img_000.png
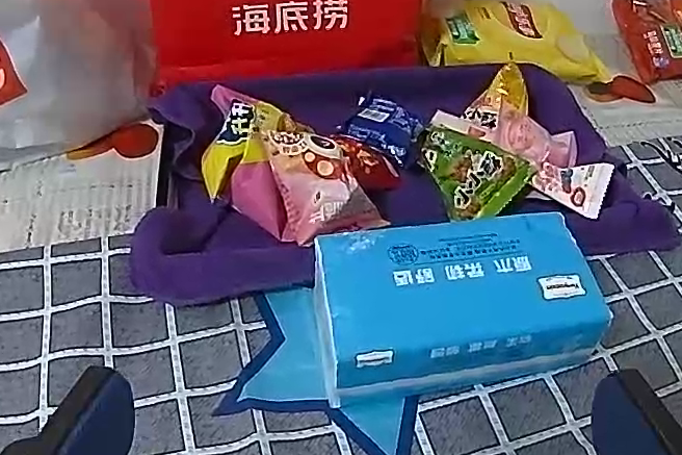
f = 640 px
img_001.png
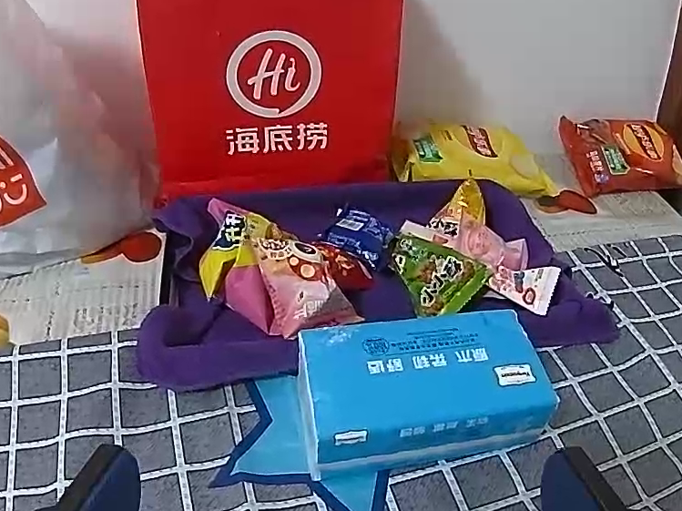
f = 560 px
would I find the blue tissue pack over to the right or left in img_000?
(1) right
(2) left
1
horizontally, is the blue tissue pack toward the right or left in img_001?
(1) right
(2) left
1
